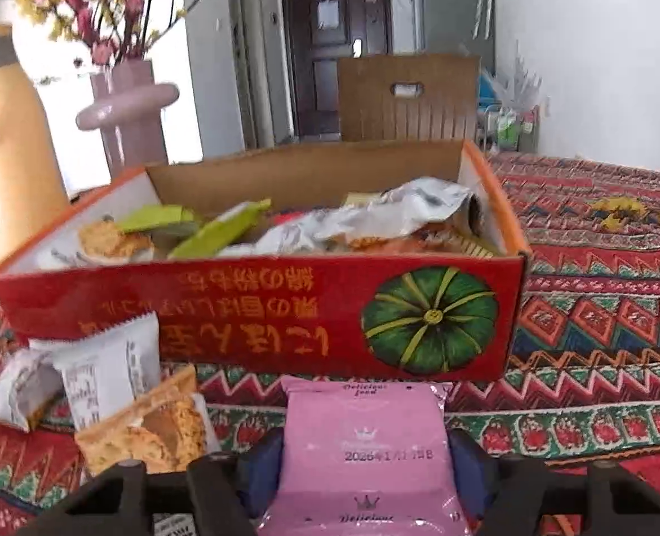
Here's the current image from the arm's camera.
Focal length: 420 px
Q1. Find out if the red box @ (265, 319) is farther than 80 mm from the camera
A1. yes

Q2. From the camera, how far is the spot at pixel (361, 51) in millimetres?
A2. 4205

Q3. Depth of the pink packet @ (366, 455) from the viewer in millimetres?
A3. 118

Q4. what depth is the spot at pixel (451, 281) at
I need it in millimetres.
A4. 161

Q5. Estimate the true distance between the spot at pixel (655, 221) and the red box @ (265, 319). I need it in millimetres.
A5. 422

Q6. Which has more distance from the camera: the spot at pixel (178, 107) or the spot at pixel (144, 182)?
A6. spot at pixel (178, 107)

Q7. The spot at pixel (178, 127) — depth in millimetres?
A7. 2643

